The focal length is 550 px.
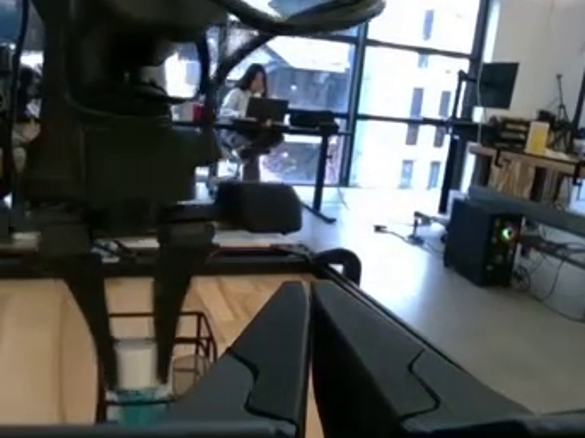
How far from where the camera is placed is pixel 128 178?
277 mm

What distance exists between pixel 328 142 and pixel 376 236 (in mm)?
1048

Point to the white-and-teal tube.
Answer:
(137, 384)

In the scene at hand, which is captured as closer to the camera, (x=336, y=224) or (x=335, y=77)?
(x=336, y=224)

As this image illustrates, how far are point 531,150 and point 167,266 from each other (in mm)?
3559

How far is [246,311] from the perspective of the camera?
674 mm

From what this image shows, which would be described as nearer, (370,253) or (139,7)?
(139,7)

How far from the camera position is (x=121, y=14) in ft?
0.752

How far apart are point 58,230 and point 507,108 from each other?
162.32 inches

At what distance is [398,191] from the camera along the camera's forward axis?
17.514ft

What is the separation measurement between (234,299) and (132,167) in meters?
0.444

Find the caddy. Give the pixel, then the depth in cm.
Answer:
(193, 350), 54.9 cm

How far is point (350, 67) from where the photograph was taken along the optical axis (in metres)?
5.009

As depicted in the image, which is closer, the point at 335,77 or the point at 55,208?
the point at 55,208

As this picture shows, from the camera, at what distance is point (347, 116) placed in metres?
5.080

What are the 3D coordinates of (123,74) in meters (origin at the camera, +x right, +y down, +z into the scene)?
(-0.085, -0.073, 0.275)

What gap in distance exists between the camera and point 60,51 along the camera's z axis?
0.278 metres

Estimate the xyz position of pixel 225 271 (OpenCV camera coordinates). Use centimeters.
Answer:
(-9.5, 7.4, 78.1)

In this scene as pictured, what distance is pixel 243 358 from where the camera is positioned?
7.2 centimetres
